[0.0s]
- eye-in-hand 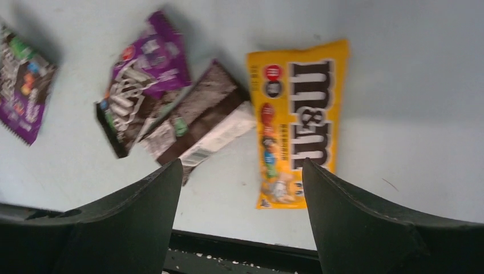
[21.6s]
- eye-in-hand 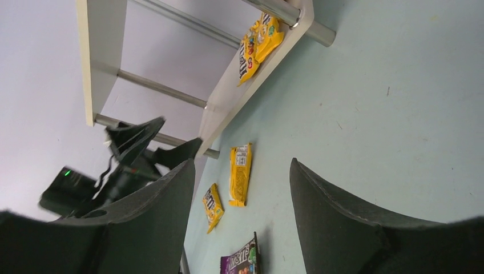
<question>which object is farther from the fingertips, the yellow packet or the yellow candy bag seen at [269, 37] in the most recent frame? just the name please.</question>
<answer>The yellow packet.</answer>
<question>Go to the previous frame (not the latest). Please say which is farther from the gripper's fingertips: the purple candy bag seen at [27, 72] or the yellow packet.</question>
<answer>The purple candy bag.</answer>
